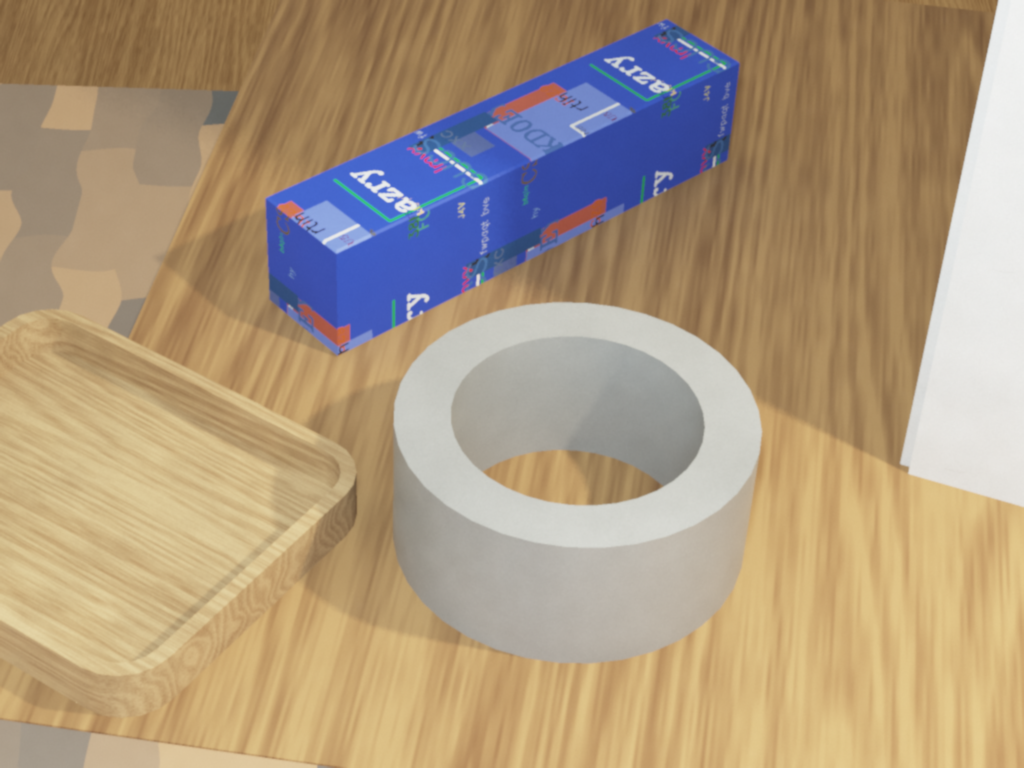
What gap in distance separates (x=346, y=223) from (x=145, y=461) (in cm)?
10.4

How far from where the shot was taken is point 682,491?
62.6cm

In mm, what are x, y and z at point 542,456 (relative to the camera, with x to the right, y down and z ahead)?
(10, 24, 706)

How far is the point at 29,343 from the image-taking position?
725 mm

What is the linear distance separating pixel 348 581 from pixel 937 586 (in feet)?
0.593

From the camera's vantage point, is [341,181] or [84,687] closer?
[84,687]

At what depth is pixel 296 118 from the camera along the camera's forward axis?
84.8 centimetres

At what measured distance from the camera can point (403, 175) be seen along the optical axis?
2.442ft

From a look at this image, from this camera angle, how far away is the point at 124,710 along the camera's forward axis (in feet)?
2.016

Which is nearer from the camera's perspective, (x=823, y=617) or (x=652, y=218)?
(x=823, y=617)

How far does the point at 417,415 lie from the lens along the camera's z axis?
0.647m

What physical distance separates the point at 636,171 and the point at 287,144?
13.7cm

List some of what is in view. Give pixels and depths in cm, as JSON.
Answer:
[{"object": "tray", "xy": [145, 513], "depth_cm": 67.5}]

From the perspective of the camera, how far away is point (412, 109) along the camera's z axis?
2.809 ft

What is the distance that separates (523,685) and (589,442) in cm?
10.3

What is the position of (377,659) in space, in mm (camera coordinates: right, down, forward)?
(-39, 81, 637)

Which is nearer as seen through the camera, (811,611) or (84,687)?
(84,687)

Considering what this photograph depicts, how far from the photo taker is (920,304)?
775 mm
